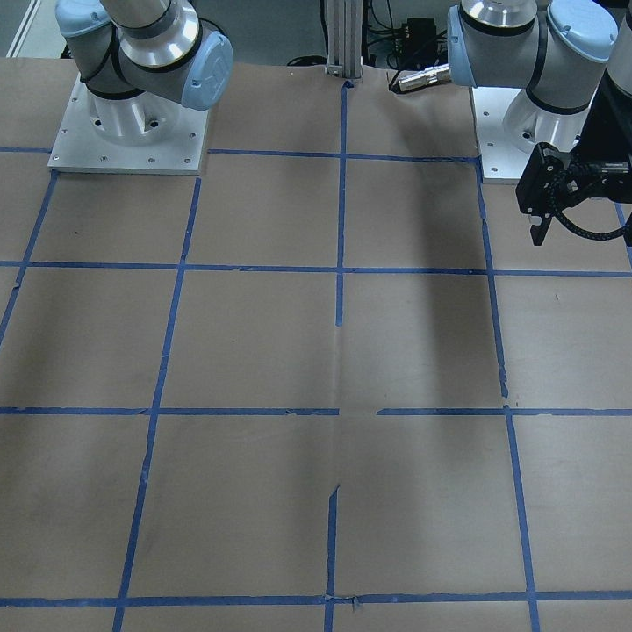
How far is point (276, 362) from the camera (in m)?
0.885
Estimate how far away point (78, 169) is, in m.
1.039
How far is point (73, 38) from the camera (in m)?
0.909
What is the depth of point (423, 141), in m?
1.106
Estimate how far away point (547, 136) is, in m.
1.069
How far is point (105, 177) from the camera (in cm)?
104.1
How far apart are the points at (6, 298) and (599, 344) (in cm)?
89.2
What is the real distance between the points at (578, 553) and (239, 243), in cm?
67.2
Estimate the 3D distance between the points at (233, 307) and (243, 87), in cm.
48.4
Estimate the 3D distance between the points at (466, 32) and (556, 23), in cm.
13.7
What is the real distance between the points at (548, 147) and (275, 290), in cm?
54.1
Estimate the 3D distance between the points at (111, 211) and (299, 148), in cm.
33.6
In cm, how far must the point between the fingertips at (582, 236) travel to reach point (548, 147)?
12.0
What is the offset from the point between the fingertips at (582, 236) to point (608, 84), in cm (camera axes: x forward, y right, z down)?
-14.1, -2.5, -9.4
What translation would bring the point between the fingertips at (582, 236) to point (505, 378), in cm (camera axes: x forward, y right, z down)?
29.3, -1.9, 16.6
